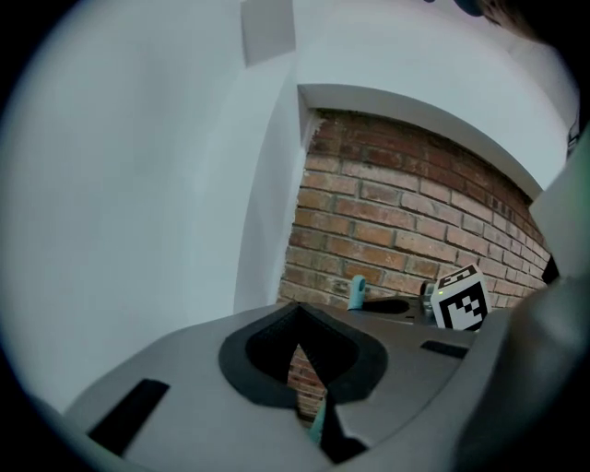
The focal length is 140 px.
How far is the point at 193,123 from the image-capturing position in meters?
0.199

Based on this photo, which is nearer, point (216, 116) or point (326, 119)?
point (216, 116)

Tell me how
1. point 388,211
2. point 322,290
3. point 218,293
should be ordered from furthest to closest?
point 322,290 > point 388,211 > point 218,293

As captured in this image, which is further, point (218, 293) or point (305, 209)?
point (305, 209)

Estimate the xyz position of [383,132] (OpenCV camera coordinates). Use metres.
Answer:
(0.272, -0.318, 0.329)

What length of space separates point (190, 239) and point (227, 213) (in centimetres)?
12.4

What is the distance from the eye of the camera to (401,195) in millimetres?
330

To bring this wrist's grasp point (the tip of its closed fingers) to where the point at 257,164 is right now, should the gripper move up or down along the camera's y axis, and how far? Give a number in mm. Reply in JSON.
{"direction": "up", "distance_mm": 180}

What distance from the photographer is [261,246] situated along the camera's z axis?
1.012 feet

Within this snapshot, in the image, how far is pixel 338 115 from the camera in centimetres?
36.2

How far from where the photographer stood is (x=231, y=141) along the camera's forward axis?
23.7 cm

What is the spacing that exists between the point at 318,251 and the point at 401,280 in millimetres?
260

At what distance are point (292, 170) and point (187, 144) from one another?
0.263m

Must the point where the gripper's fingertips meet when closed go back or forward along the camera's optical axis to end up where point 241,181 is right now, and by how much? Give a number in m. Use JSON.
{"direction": "forward", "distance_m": 0.125}

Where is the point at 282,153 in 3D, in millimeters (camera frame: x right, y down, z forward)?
(-31, -190, 296)

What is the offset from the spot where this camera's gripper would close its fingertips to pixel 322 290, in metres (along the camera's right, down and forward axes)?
(0.071, 0.114, 0.287)

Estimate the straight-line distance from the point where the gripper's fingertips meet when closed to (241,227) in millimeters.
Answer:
179

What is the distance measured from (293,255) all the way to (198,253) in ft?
0.840

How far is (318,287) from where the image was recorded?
15.74 inches

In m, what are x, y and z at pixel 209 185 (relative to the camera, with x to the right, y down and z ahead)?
(-0.179, -0.103, 0.254)

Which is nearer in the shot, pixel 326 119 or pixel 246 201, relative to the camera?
pixel 246 201

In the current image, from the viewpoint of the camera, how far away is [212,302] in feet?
0.872

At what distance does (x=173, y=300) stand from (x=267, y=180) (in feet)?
1.187

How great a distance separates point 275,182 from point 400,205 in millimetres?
343

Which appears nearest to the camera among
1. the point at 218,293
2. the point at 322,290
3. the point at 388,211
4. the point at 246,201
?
the point at 246,201

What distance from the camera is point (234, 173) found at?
0.238 metres

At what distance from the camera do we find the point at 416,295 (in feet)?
1.050
